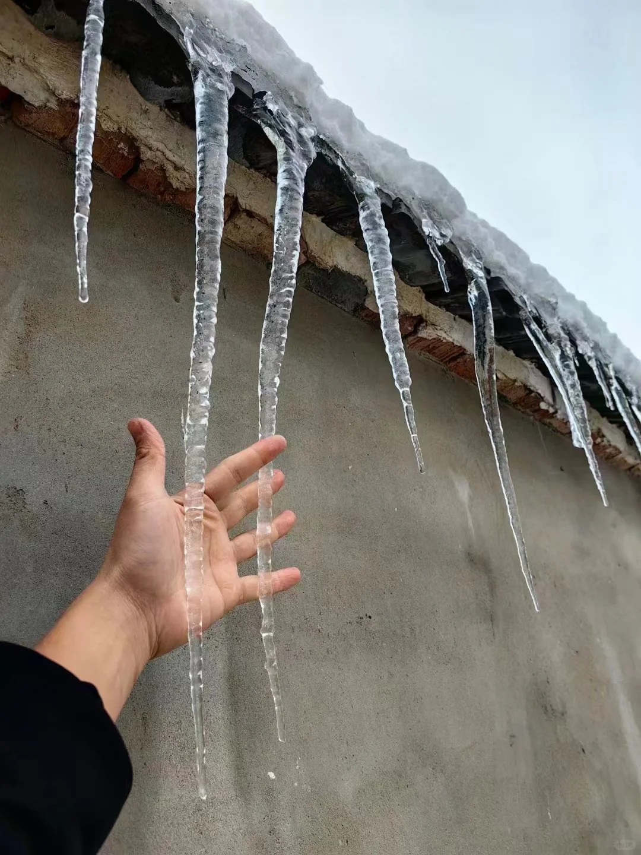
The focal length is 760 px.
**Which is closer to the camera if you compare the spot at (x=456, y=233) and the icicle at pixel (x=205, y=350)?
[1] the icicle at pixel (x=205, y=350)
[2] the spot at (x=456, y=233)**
1

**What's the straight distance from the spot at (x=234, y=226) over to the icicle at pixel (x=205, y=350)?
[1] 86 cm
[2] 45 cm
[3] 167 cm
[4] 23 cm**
4

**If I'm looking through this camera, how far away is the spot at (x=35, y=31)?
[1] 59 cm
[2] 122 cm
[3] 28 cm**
1

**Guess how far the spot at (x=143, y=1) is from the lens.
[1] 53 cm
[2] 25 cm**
1

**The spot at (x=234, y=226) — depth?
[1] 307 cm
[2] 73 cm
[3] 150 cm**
2

